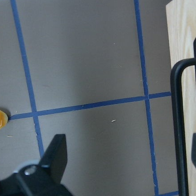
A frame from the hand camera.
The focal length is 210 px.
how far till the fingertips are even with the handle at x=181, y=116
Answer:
~3.8 centimetres
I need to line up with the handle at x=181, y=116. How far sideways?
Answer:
5.1 centimetres to the right
